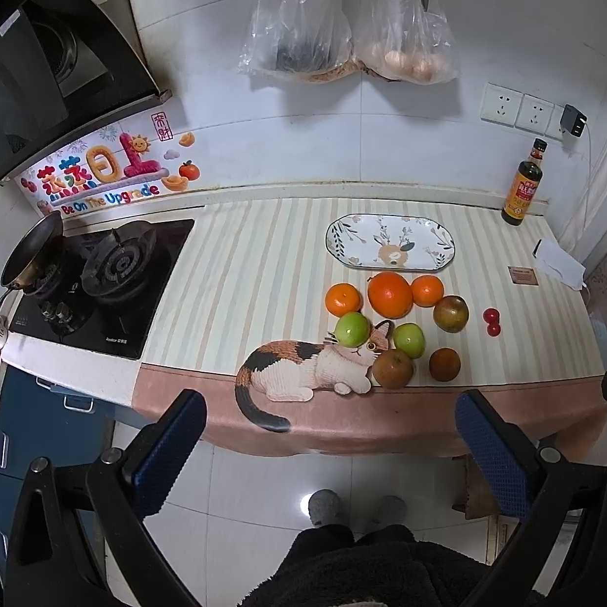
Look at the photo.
Width of the large orange located at (389, 293) greater than 160 millimetres? Answer: no
Which sits in front relative to the camera, the floral plate or the large orange located at (389, 293)? Answer: It's the large orange.
Tell me how far into the scene the gas stove sits, measured from the camera. I need it in mm. Answer: It's roughly 573 millimetres from the lens.
